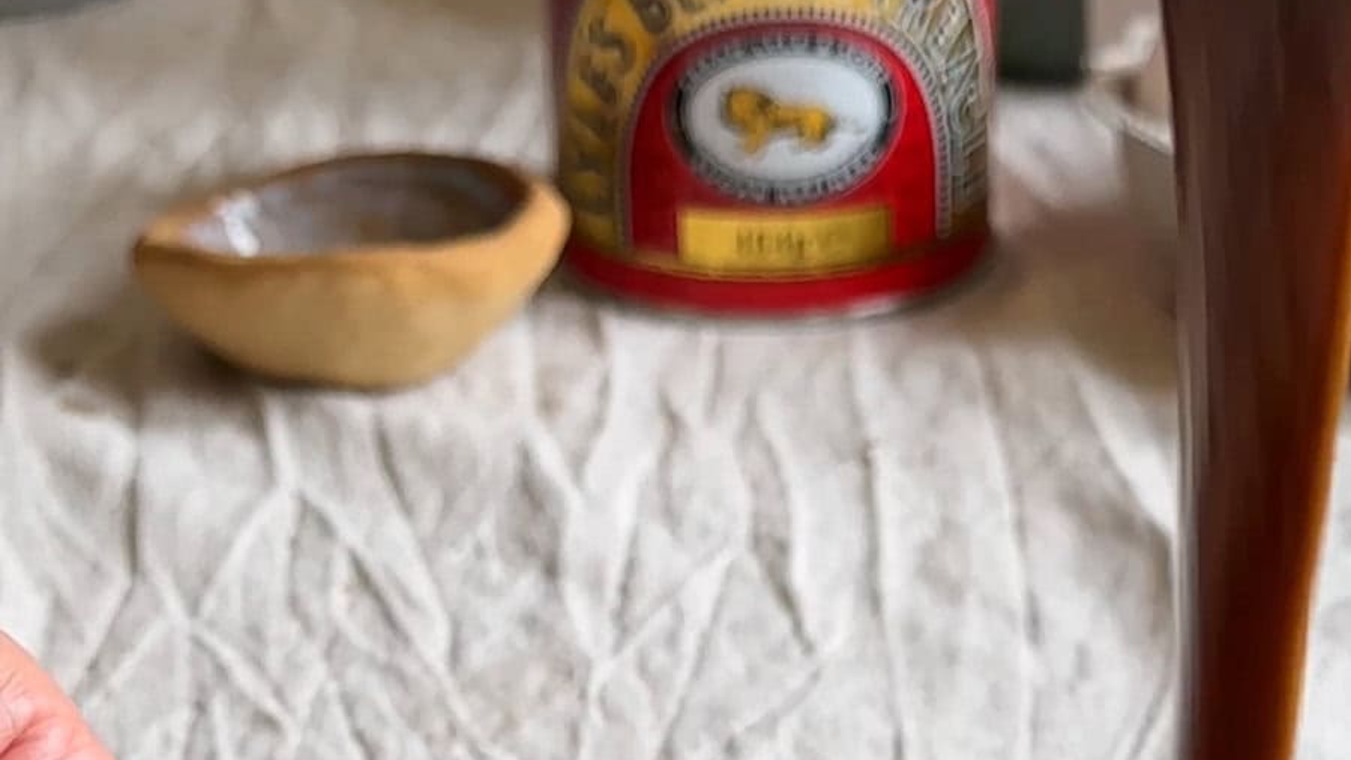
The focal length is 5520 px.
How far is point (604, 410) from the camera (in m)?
1.003
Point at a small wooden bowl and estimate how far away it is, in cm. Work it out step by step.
Pixel: (355, 263)
Edge pixels: (147, 289), (563, 239)
Size in pixels = √((563 − 147)² + (289 − 239)²) = 419 px
Physical size ≈ 7.6 cm
Depth = focal length × physical size / size in pixels = 5520 × 7.6 / 419 = 100.1 cm
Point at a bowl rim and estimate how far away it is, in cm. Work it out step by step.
Pixel: (364, 251)
Edge pixels: (135, 239), (554, 191)
Size in pixels = √((554 − 135)² + (239 − 191)²) = 422 px
Physical size ≈ 7.6 cm
Depth = focal length × physical size / size in pixels = 5520 × 7.6 / 422 = 99.4 cm
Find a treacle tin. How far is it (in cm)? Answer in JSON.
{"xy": [773, 54], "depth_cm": 98.0}
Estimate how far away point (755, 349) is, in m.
1.024
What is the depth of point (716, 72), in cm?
98.4
